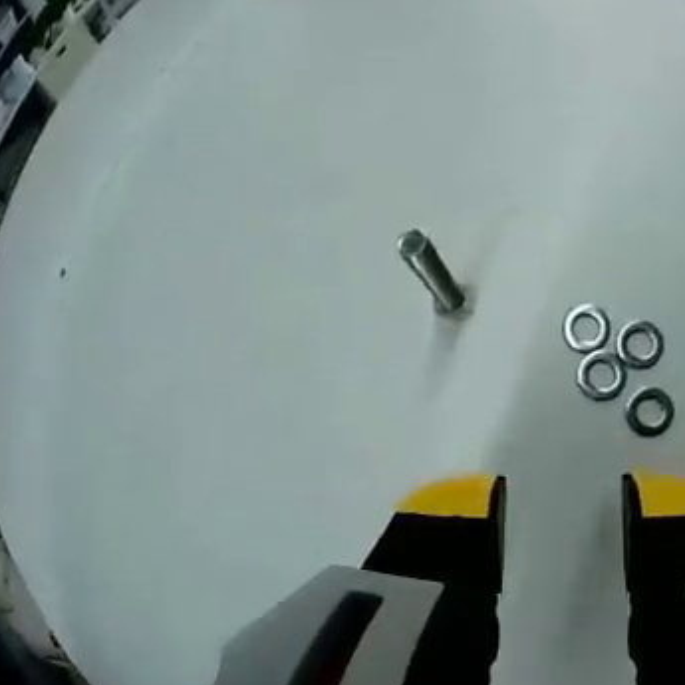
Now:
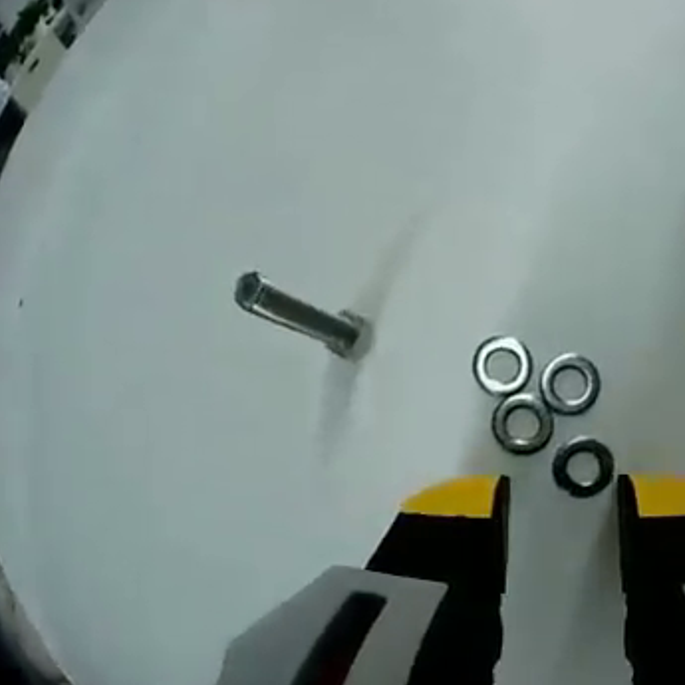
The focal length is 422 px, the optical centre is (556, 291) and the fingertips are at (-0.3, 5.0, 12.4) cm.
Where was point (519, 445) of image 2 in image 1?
[599, 392]
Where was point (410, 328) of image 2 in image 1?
[503, 300]
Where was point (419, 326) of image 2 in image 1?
[516, 295]
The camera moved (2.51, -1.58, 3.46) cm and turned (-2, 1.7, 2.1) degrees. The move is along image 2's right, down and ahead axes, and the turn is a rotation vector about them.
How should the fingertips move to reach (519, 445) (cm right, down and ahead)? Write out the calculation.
In image 1: (599, 392)
Lens distortion: small
With the camera's turn undone = (599, 392) rotated by (2, -1.7, -2.1) degrees = (589, 375)
Disparity in x = 589 - 519 = 70 px
Pixels from centre = 589 - 556 = 33 px
Depth = (focal length * move right - pixels from centre * move ahead) / disparity = (422 * 2.51 - 33 * 3.46) / 70 = (1059.22 - 114.18) / 70 = 945.04 / 70 = 13.5 cm
Right of the camera ≈ -1.2 cm
Down from the camera ≈ 5.2 cm
Offset = (right, down, depth) - fingertips = (-1.2, 5.2, 13.5) - (-0.3, 5.0, 12.4) = (-0.9, 0.2, 1.1) cm
Would the fingertips close on that exact spot? maybe
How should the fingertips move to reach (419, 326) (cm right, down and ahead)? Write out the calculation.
In image 1: (516, 295)
Lens distortion: small
With the camera's turn undone = (516, 295) rotated by (2, -1.7, -2.1) degrees = (503, 282)
Disparity in x = 503 - 419 = 84 px
Pixels from centre = 503 - 556 = -53 px
Depth = (focal length * move right - pixels from centre * move ahead) / disparity = (422 * 2.51 - (-53) * 3.46) / 84 = (1059.22 - (-183.38)) / 84 = 1242.6 / 84 = 14.8 cm
Right of the camera ≈ -5.0 cm
Down from the camera ≈ 1.3 cm
Offset = (right, down, depth) - fingertips = (-5.0, 1.3, 14.8) - (-0.3, 5.0, 12.4) = (-4.7, -3.7, 2.4) cm
Would the fingertips close on that exact spot? no
